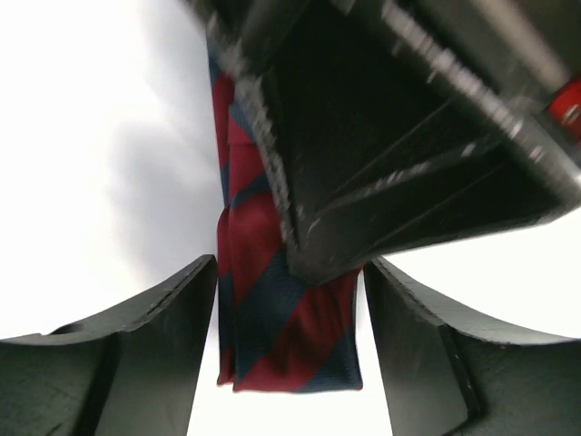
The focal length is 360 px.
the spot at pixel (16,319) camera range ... 6.2 inches.
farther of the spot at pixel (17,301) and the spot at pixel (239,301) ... The spot at pixel (17,301).
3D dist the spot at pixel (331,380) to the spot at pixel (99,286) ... 4.3 inches.
